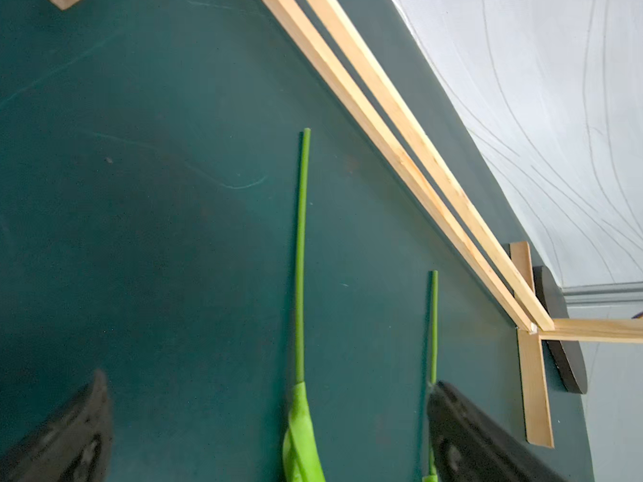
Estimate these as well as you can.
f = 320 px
Query: Depth of the spot at pixel column 115, row 179 from the viewer? Use a full sentence.
Result: The camera is separated from the spot at pixel column 115, row 179 by 12.9 cm.
Query: Depth of the spot at pixel column 441, row 331 from the viewer? Use a full sentence.
Result: The camera is separated from the spot at pixel column 441, row 331 by 33.4 cm.
Query: Depth of the spot at pixel column 534, row 239 from the viewer? Use a full sentence.
Result: The camera is separated from the spot at pixel column 534, row 239 by 74.5 cm.
Query: Depth of the spot at pixel column 210, row 182 from the viewer? Use a full sentence.
Result: The camera is separated from the spot at pixel column 210, row 182 by 16.7 cm.
